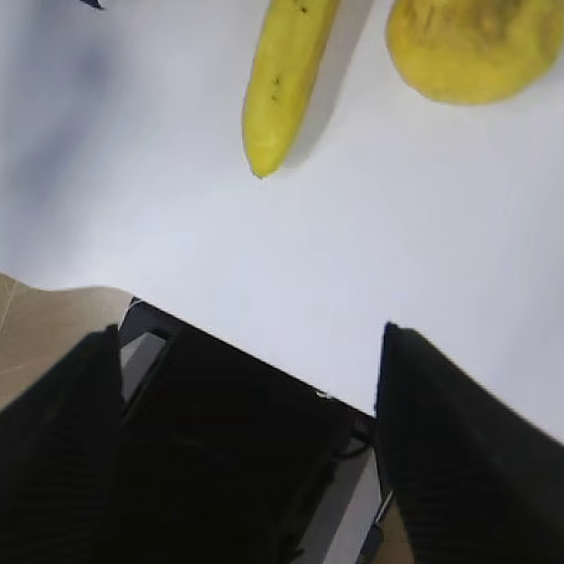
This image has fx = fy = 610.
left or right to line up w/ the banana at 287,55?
right
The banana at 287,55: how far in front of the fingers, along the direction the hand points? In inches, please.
7.7 in
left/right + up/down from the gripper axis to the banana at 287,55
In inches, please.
right by 0.9 in / up by 1.4 in
